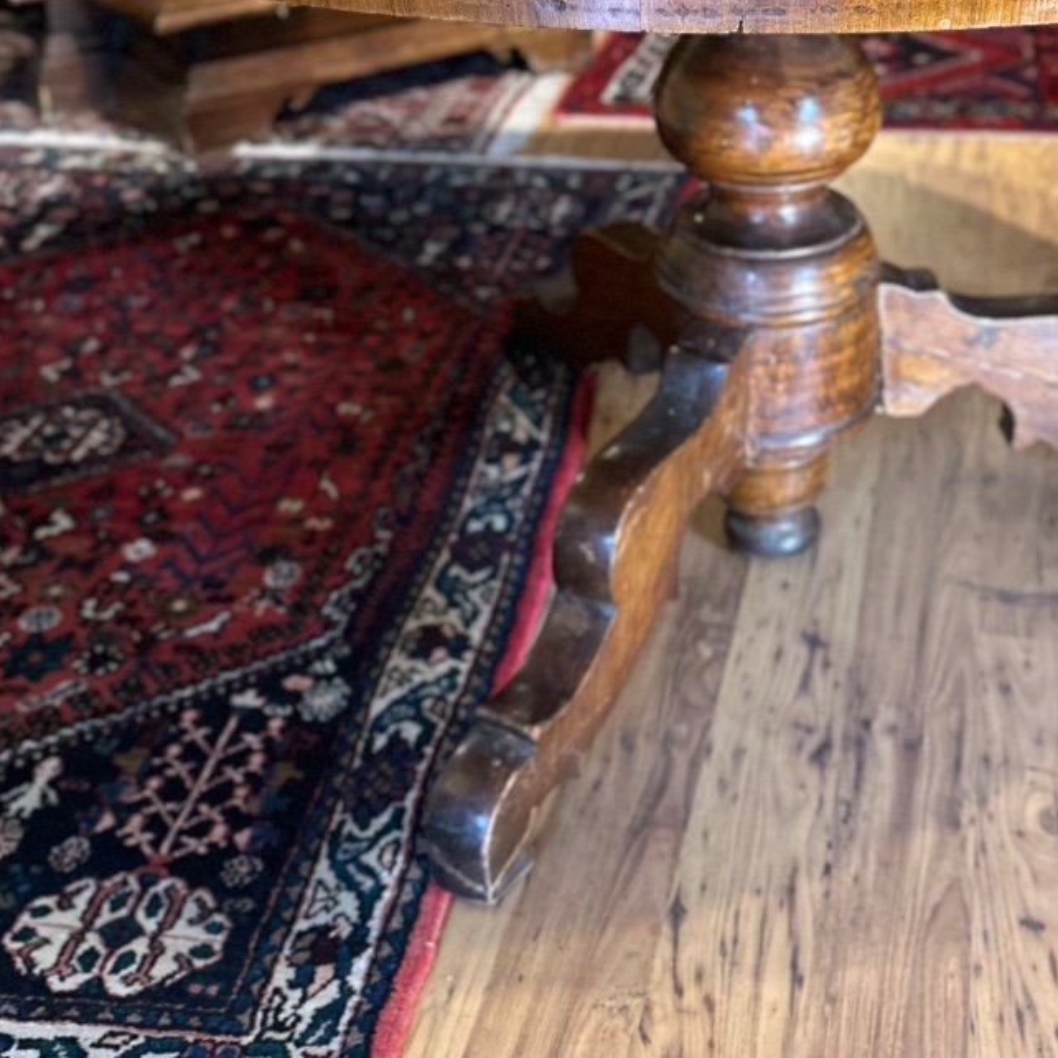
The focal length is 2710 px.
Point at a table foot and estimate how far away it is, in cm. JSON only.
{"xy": [585, 625], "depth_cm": 188.3}
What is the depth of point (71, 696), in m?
2.00
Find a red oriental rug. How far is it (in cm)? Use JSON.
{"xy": [941, 79], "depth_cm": 314.5}
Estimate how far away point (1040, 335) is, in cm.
210.6
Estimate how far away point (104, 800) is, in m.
1.91
